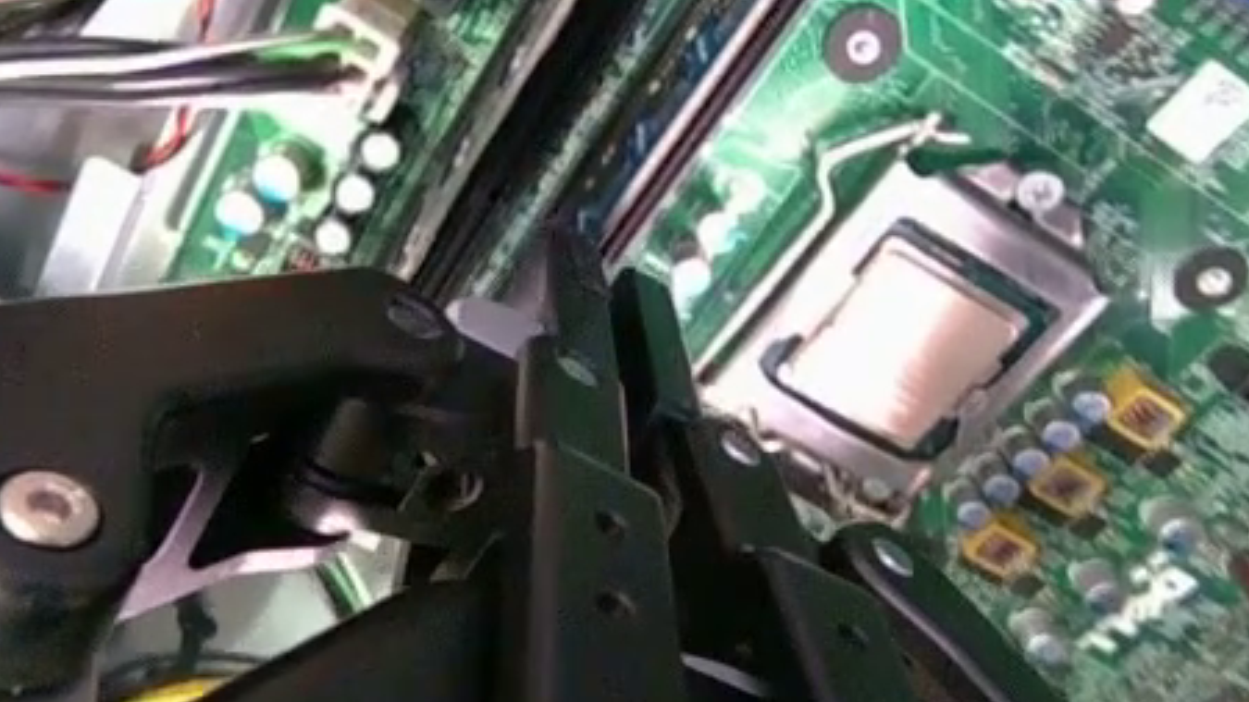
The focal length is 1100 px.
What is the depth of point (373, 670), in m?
0.078
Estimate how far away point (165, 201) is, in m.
0.204
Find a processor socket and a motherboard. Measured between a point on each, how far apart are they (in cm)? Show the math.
Processor socket: pixel (881, 359), depth: about 19.2 cm
Motherboard: pixel (992, 137), depth: about 17.5 cm
Offset in the image plane: about 3.7 cm
Depth offset = 19.2 - 17.5 = 1.7 cm
Total distance = sqrt(offset in the image plane^2 + depth offset^2) = sqrt(3.7^2 + 1.7^2) = 4.1 cm
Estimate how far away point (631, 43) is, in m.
0.171
